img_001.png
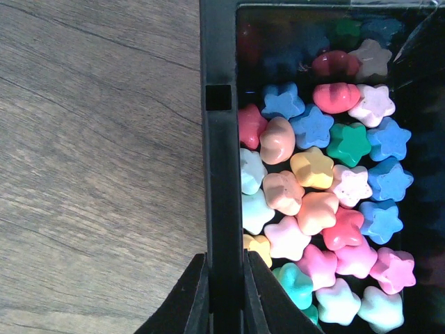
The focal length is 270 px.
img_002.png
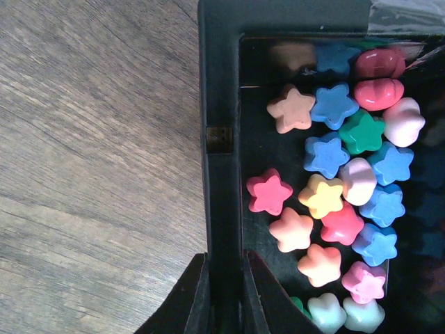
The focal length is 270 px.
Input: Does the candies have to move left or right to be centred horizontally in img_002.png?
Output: left
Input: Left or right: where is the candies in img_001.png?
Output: right
